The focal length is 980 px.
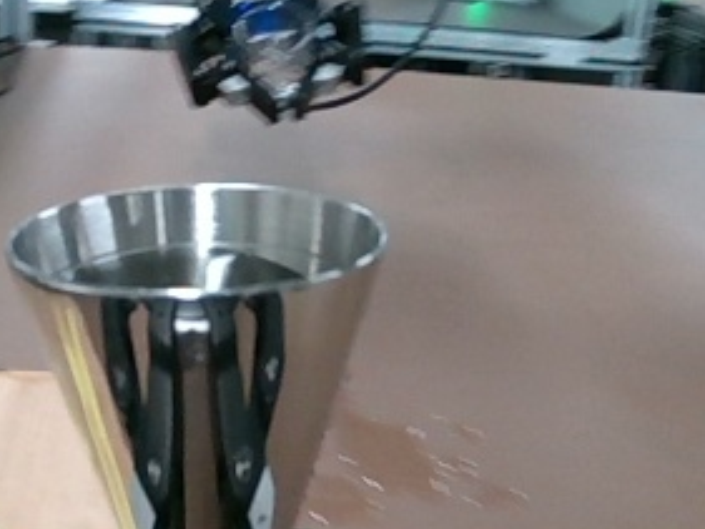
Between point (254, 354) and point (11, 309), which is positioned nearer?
point (254, 354)

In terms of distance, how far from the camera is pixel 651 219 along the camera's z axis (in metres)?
0.866

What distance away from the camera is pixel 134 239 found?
0.133 meters

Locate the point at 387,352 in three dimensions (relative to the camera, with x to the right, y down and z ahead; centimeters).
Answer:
(1.9, 4.9, 55.3)

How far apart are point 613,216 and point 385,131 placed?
0.314m

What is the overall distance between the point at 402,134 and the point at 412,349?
0.557 meters

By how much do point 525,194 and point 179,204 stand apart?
0.791 metres

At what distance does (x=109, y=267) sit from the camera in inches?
5.12

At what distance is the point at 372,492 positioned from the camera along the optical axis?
0.423 m

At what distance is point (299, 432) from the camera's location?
0.115 metres

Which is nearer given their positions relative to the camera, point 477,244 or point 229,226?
point 229,226

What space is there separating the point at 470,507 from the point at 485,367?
138mm

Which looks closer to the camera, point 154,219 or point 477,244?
point 154,219

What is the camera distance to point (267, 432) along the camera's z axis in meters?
0.110

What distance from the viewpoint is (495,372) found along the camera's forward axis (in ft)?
1.800

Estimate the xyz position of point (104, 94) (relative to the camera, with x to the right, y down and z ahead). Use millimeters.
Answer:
(-296, -203, 1131)

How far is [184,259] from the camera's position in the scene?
0.137m

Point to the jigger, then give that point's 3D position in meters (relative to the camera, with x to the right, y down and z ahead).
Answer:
[196, 339], at (-0.016, 0.008, 0.100)
